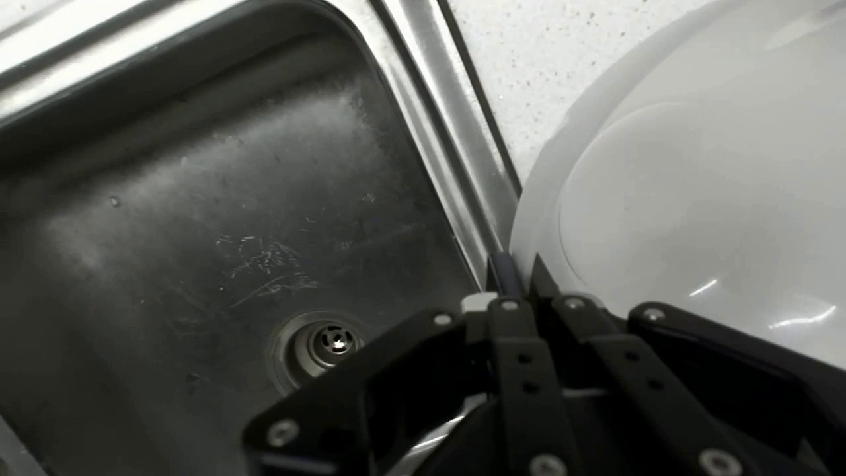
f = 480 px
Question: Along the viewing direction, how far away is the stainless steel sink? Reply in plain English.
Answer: Relative to the camera, the stainless steel sink sits at a depth of 17.2in.

